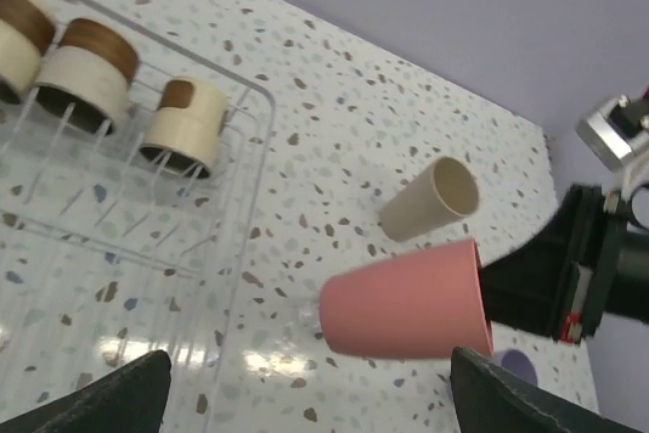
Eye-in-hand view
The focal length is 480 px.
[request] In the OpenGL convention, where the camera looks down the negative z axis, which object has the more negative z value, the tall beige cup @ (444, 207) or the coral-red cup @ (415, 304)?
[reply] the tall beige cup
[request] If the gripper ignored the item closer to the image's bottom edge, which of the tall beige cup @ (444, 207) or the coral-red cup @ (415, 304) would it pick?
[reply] the tall beige cup
